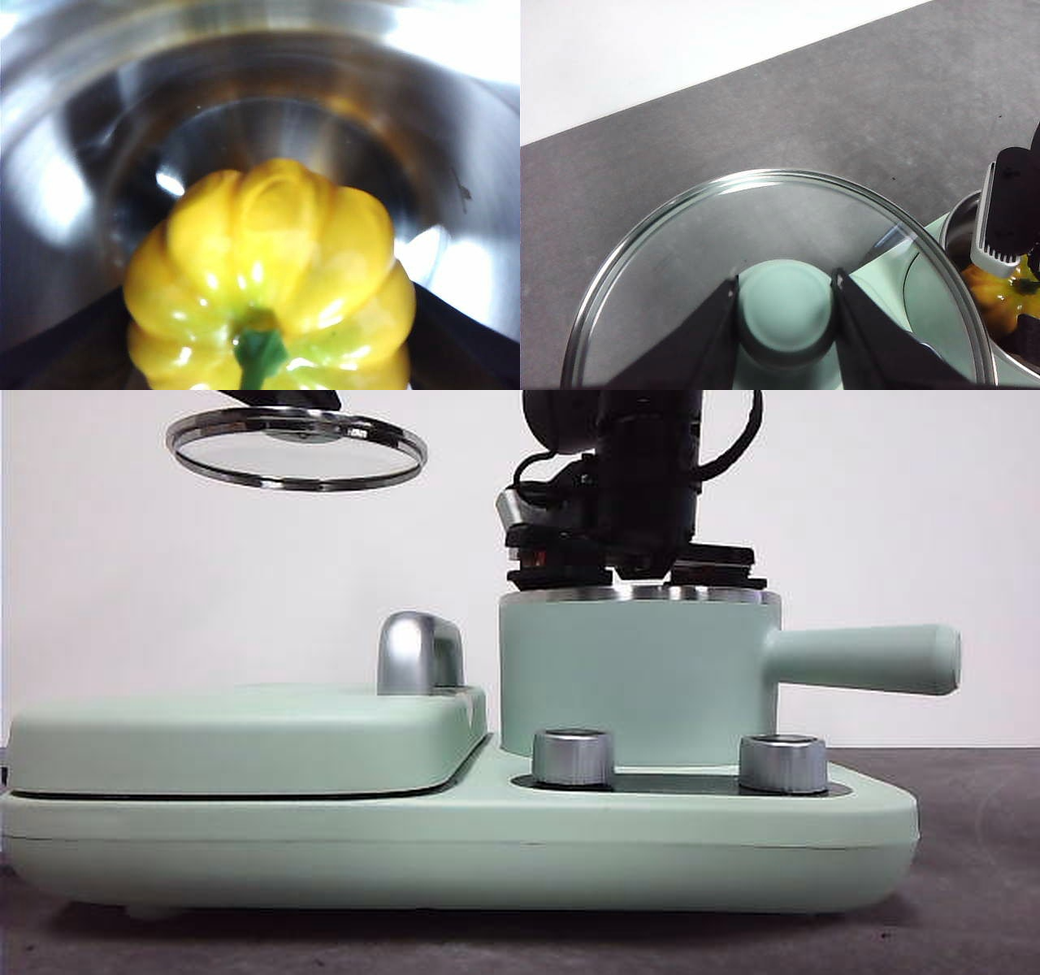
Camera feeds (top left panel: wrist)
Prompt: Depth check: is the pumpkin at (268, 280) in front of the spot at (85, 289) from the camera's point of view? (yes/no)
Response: yes

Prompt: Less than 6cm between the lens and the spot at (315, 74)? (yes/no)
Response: no

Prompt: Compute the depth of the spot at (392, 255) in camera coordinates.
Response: 8.8cm

